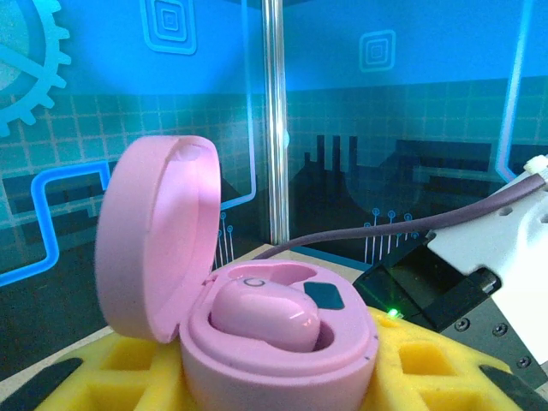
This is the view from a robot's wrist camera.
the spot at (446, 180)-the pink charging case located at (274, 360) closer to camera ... The pink charging case located at (274, 360)
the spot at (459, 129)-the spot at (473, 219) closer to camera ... The spot at (473, 219)
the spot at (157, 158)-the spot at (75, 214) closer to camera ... The spot at (157, 158)
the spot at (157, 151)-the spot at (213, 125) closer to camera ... The spot at (157, 151)
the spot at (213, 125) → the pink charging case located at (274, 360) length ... 0.718 m
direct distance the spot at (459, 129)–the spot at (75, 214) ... 0.693 m
